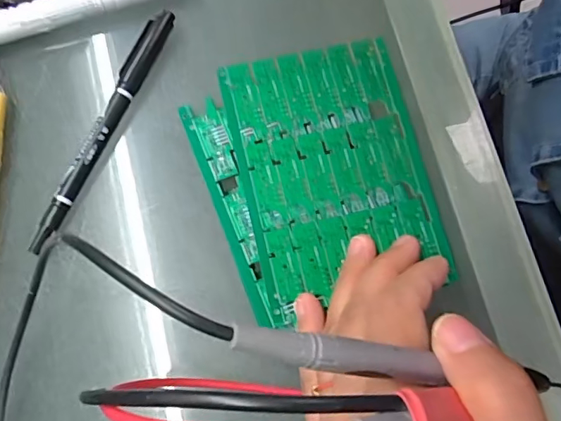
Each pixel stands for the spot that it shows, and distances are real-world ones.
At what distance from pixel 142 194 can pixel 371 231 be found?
0.378 ft

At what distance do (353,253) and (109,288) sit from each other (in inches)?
4.64

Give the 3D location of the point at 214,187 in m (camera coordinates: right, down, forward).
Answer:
(-0.032, -0.011, 0.235)

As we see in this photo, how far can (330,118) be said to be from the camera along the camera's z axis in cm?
24.3

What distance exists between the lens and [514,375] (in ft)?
0.435

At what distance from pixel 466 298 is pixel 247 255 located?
4.59 inches

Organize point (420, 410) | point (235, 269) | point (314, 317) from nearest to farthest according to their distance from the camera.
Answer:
point (420, 410), point (314, 317), point (235, 269)

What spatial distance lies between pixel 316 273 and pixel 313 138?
67mm

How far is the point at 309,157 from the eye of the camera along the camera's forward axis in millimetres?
237

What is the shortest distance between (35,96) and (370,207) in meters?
0.183

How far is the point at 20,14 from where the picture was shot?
0.253 meters

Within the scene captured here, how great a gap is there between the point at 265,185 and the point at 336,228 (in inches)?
1.57

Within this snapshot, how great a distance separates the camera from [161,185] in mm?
244

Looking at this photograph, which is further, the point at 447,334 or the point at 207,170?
the point at 207,170

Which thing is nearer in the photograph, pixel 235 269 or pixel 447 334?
pixel 447 334

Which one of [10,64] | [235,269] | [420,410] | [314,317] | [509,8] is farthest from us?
[509,8]

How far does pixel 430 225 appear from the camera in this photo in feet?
0.751

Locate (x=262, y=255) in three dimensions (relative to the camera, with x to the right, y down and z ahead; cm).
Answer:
(-0.8, 2.1, 22.4)

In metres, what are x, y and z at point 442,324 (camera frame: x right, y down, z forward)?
(0.051, 0.036, 0.151)

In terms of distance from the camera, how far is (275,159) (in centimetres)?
23.6

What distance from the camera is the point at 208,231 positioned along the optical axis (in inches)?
9.34

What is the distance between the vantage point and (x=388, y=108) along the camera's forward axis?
245mm

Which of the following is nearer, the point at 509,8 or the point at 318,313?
the point at 318,313
